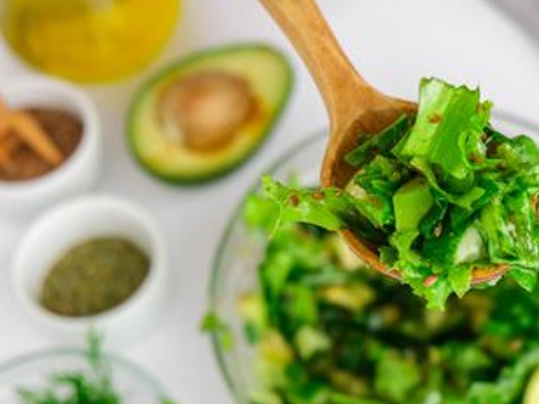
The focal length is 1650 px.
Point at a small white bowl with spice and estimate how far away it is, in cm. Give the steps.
Position in the image: (93, 270)
Edges: (13, 268), (167, 271)
Apparent span = √((167 − 13)² + (271 − 268)²) = 154 px
Real span ≈ 7.8 cm
Depth = focal length × real span ÷ apparent span = 1650 × 7.8 ÷ 154 = 83.6 cm
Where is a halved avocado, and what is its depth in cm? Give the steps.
Position in the image: (209, 112)
Edges: (135, 158), (287, 62)
Apparent span = √((287 − 135)² + (158 − 62)²) = 180 px
Real span ≈ 9.5 cm
Depth = focal length × real span ÷ apparent span = 1650 × 9.5 ÷ 180 = 87.1 cm
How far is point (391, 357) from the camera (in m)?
0.810
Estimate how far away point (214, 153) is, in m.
0.867
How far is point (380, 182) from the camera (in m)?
0.646
